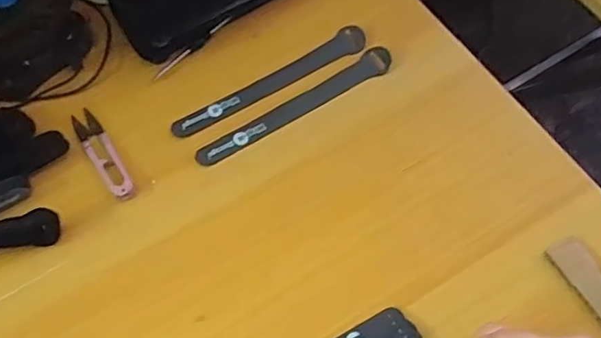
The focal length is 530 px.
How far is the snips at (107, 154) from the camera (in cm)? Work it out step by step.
Opposite edges: (74, 116), (125, 199)
True size ≈ 8.5 cm
Size in the image = √((125 - 74)² + (199 - 116)²) = 97 px
Depth = focal length · true size / size in the image = 530 · 8.5 / 97 = 46.4 cm
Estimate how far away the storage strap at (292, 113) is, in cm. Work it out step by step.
Opposite edges: (195, 158), (391, 54)
True size ≈ 19.6 cm
Size in the image = √((391 - 195)² + (158 - 54)²) = 222 px
Depth = focal length · true size / size in the image = 530 · 19.6 / 222 = 46.8 cm
